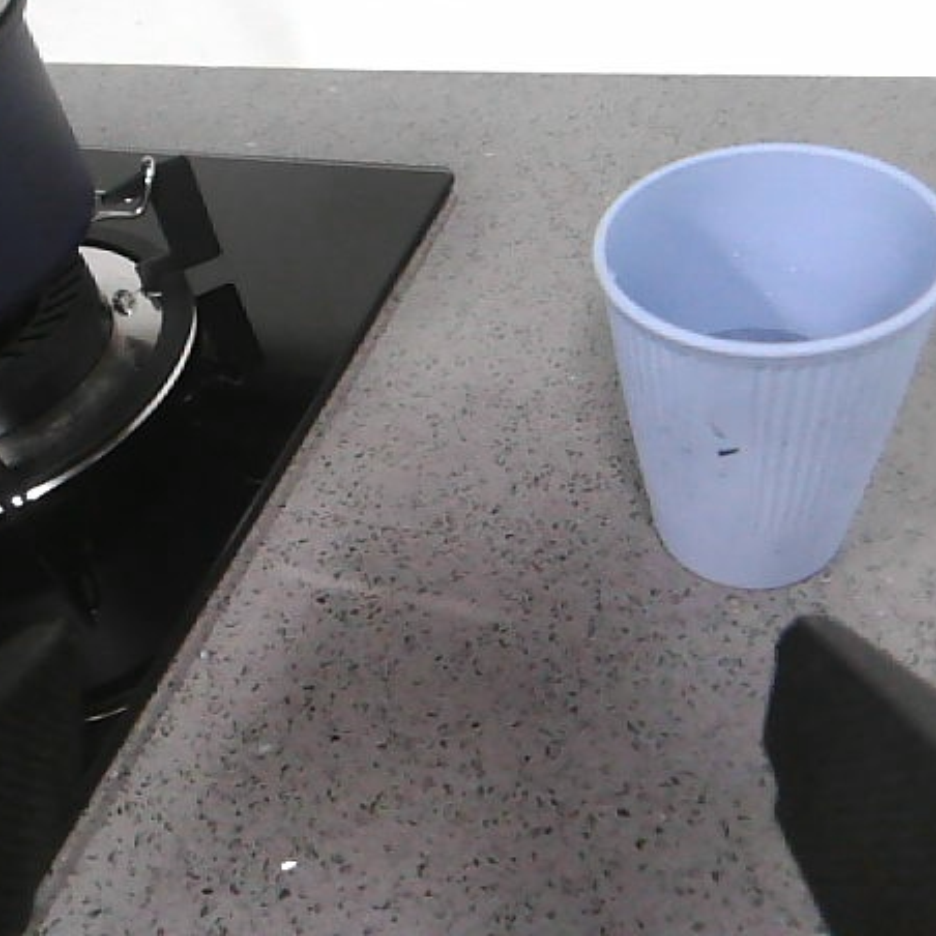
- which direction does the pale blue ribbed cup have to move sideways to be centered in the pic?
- left
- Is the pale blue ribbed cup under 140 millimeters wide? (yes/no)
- yes
